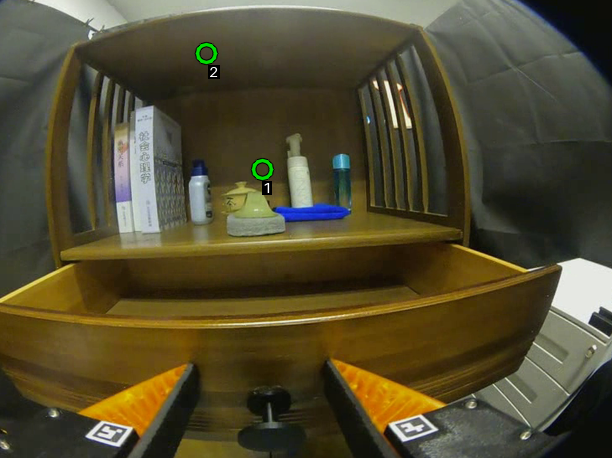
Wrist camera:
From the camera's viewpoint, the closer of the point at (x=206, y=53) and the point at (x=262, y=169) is the point at (x=206, y=53).
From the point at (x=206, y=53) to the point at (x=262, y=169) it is 32.8cm.
